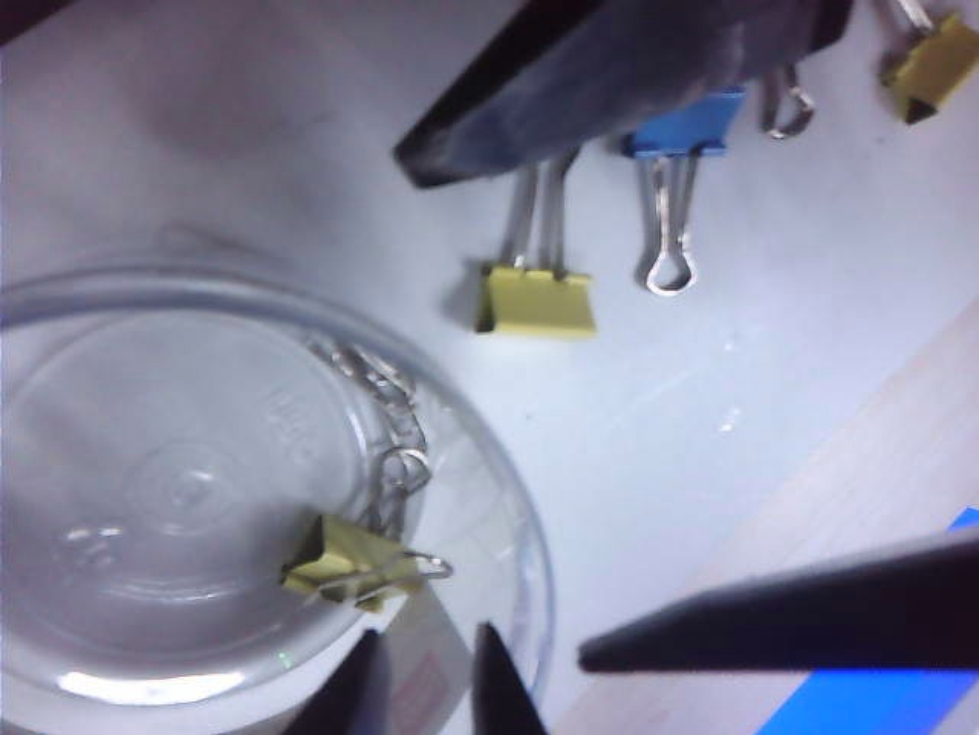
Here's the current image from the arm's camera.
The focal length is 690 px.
Relative to the gripper, the yellow clip seen at (344, 562) is on the left.
The remaining forward travel before the fingers are even with the yellow clip seen at (344, 562) is 4.0 centimeters.
